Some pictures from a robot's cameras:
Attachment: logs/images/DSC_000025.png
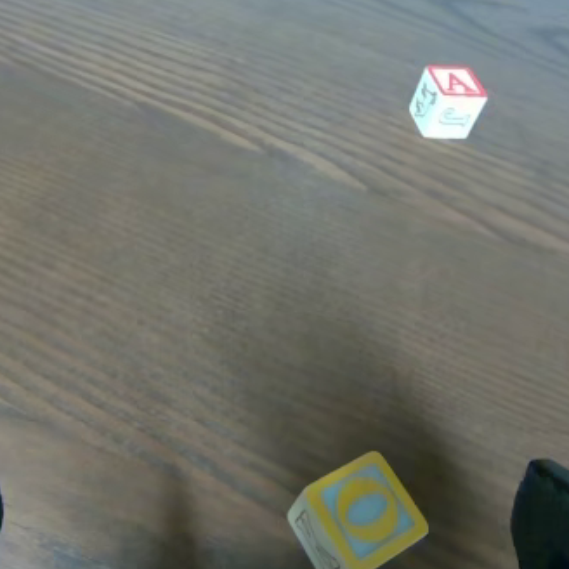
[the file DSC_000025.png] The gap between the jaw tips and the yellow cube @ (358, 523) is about 8.9 cm.
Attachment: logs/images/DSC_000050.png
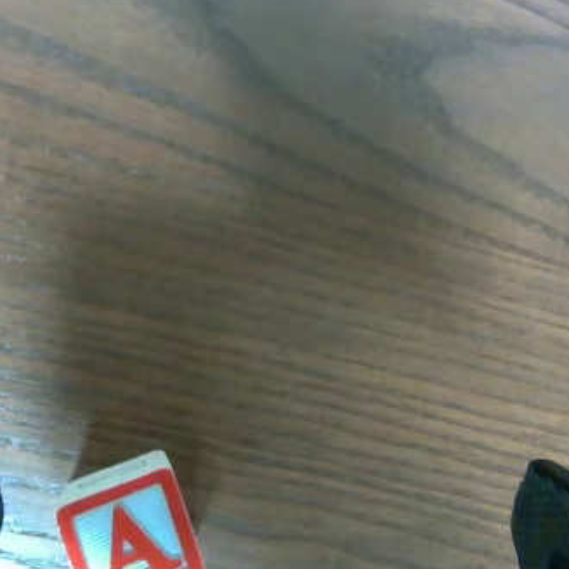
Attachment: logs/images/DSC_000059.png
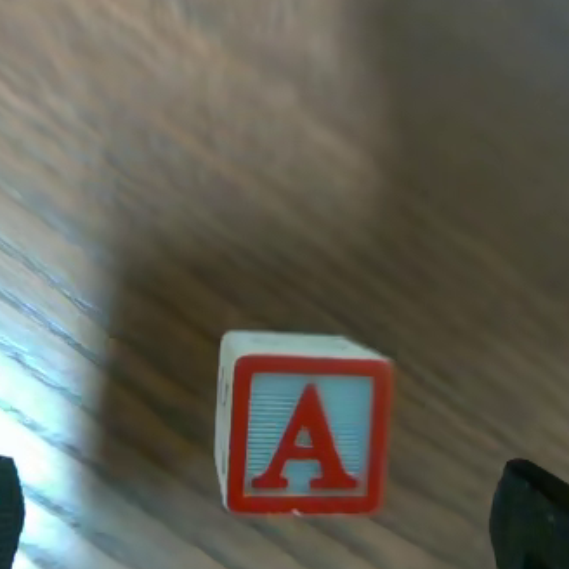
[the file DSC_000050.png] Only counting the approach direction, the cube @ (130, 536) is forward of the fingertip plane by 2.6 cm.
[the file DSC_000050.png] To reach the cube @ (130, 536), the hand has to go left.
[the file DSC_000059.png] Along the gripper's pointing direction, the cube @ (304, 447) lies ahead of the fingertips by 0.8 cm.
